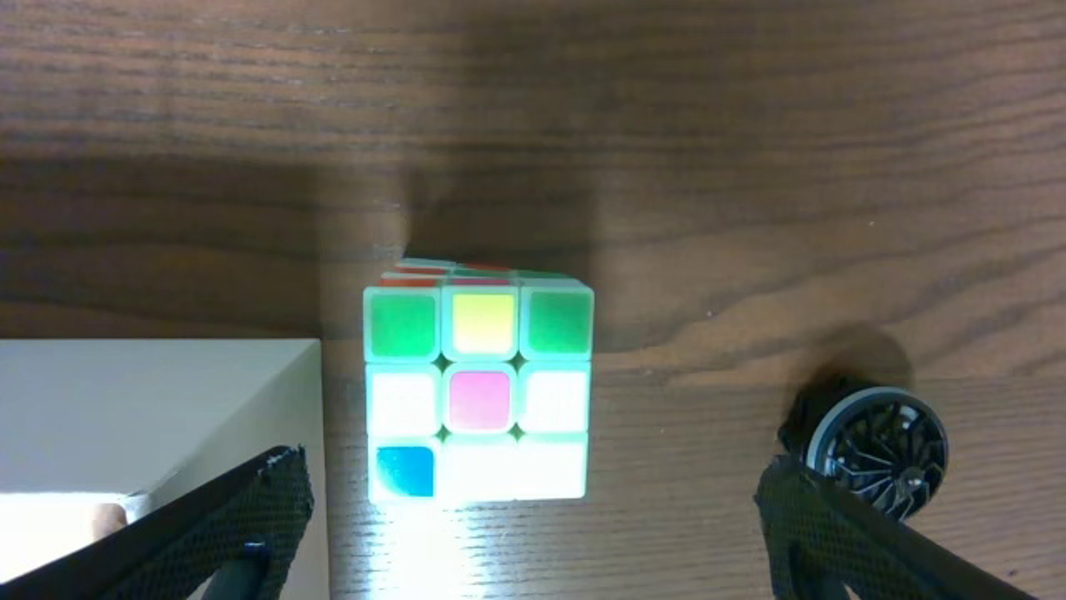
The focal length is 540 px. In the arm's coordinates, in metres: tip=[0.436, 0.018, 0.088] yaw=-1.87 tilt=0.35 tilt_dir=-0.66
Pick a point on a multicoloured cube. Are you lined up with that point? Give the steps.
Multicoloured cube: at (475, 327)
Going straight down, the gripper lands at: (507, 421)
Gap right in the image ~ -0.008 m
Gap up in the image ~ 0.025 m
Image right, in the arm's axes = (cos(yaw), sin(yaw)) = (cos(-1.87), sin(-1.87)) = (-0.295, -0.956)
Image up, in the arm's axes = (-sin(yaw), cos(yaw)) = (0.956, -0.295)
Move = gap right * image right + gap up * image up = -0.008 * (-0.295, -0.956) + 0.025 * (0.956, -0.295) = (0.026, 0.000) m
Target = tip + move = (0.436, 0.018) + (0.026, 0.000) = (0.462, 0.018) m
Length of the move = sqrt(0.026**2 + 0.000**2) = 0.026 m
Lined up (within 0.02 m)? 0.026 >= 0.02, so no
